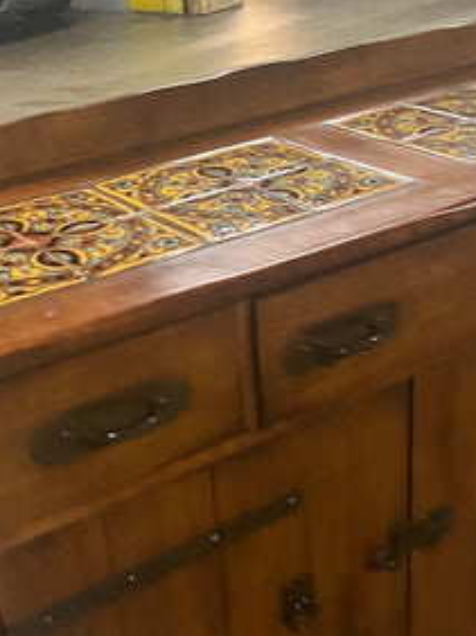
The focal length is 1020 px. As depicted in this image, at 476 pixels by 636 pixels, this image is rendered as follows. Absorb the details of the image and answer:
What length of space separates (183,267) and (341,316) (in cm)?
20

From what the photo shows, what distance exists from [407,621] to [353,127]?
0.75 m

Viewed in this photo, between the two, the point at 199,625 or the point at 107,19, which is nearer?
the point at 199,625

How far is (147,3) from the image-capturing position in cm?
801

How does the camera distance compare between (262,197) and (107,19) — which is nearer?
(262,197)

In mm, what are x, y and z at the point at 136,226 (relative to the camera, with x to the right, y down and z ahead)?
(-121, -108, 1237)

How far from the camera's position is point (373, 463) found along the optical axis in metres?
1.32

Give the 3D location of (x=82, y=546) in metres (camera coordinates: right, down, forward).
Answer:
(-0.17, 0.25, 1.09)

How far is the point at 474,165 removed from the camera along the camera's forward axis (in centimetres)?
136

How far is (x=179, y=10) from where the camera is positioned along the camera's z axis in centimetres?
788

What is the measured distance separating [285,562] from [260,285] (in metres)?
0.41

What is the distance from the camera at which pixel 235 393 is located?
1130mm

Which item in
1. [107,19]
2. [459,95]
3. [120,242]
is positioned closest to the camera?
[120,242]

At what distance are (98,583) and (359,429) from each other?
0.39 m

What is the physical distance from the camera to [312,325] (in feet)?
3.81

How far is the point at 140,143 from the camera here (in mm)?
1524

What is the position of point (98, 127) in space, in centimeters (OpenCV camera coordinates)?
(-20, -27, 149)

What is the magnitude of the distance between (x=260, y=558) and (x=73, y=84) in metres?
5.00

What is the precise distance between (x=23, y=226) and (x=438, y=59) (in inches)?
34.6

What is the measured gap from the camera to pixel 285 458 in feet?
4.03

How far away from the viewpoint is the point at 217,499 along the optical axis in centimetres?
119

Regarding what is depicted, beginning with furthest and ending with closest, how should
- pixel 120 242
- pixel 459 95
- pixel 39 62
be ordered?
pixel 39 62
pixel 459 95
pixel 120 242

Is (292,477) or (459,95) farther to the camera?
(459,95)
